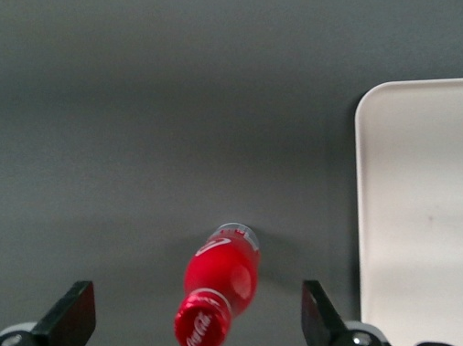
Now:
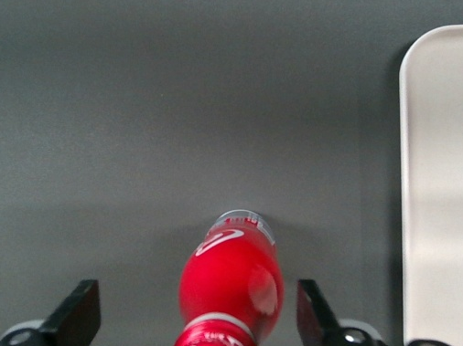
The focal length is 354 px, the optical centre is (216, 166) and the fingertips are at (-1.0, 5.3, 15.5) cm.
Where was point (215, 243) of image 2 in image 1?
[209, 247]
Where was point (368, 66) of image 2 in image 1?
[332, 111]
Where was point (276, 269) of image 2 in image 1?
[254, 268]
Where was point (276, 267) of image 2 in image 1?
[254, 266]
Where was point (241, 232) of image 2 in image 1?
[228, 240]
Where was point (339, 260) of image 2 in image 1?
[311, 263]
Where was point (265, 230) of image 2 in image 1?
[251, 239]
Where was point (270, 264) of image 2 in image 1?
[248, 264]
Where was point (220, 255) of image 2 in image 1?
[212, 255]
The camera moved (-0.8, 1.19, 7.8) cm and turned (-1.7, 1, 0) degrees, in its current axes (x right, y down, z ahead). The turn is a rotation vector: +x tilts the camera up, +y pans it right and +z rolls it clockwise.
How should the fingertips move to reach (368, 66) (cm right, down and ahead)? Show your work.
Same point in image 1: (332, 111)
Lens distortion: small
Corrected for the turn = (332, 111) rotated by (1.7, -1, 0) degrees = (326, 101)
Disparity in x = 326 - 368 = -42 px
Pixels from centre = 326 - 216 = 110 px
Depth = (focal length * move right - pixels from centre * move ahead) / disparity = (354 * (-0.8) - 110 * 7.8) / (-42) = (-283.2 - 858) / (-42) = -1141.2 / (-42) = 27.2 cm
Right of the camera ~ 11.7 cm
Down from the camera ~ -7.8 cm
From the fingertips = (right, down, depth) - fingertips = (11.7, -7.8, 27.2) - (-1.0, 5.3, 15.5) = (12.7, -13.1, 11.7) cm
Between the fingers? no
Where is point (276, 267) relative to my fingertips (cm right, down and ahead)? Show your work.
Same point in image 1: (254, 266)
Lens distortion: small
Corrected for the turn = (254, 266) rotated by (1.7, -1, 0) degrees = (247, 255)
Disparity in x = 247 - 276 = -29 px
Pixels from centre = 247 - 216 = 31 px
Depth = (focal length * move right - pixels from centre * move ahead) / disparity = (354 * (-0.8) - 31 * 7.8) / (-29) = (-283.2 - 241.8) / (-29) = -525 / (-29) = 18.1 cm
Right of the camera = (x - centre x) * depth / focal length = (276 - 216) * 18.1 / 354 = 3.1 cm
Down from the camera = (y - centre y) * depth / focal length = (267 - 166) * 18.1 / 354 = 5.2 cm
From the fingertips = (right, down, depth) - fingertips = (3.1, 5.2, 18.1) - (-1.0, 5.3, 15.5) = (4.1, -0.1, 2.6) cm
Between the fingers? no
